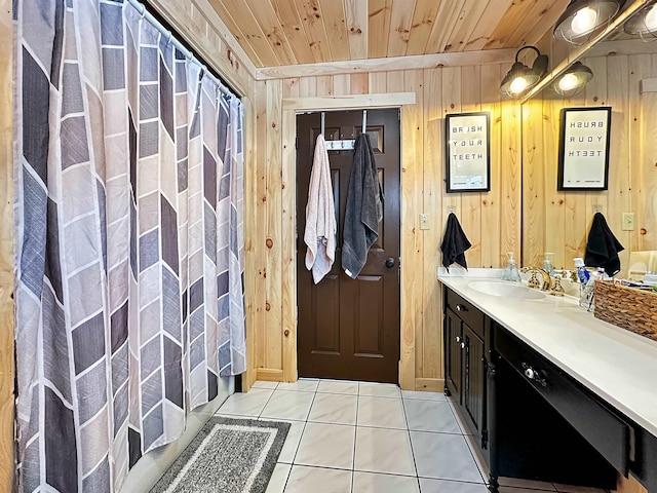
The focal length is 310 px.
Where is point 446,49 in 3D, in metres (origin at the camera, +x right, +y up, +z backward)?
(0.82, 1.37, -2.14)

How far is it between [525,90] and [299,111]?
1.57m

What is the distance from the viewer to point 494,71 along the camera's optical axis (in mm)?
2168

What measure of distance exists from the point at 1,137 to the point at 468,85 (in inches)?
96.6

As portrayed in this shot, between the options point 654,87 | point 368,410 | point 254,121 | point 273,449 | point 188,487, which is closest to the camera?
point 654,87

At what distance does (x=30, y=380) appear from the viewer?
2.63ft

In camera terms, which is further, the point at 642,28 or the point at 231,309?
the point at 231,309

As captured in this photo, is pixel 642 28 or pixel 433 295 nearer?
pixel 642 28

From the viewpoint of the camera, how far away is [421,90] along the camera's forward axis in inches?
87.4

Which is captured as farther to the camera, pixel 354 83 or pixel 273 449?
pixel 354 83

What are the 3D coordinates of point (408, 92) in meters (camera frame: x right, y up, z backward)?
(0.58, 1.11, -2.22)

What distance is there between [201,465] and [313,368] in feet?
3.39

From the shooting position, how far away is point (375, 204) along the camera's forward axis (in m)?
2.17

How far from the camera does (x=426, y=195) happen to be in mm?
2232

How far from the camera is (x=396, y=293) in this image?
2.29 meters

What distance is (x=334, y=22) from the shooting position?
1.84 m

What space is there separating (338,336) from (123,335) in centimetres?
154

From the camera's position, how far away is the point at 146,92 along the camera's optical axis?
1212 mm

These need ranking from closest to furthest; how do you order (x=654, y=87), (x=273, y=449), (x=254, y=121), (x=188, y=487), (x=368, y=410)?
(x=654, y=87)
(x=188, y=487)
(x=273, y=449)
(x=368, y=410)
(x=254, y=121)

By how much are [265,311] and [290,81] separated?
1.78 m

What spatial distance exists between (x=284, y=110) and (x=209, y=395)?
202 cm

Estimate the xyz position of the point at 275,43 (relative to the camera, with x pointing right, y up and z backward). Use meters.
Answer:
(-0.35, 1.35, -2.05)

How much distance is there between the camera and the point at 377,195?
7.15 ft
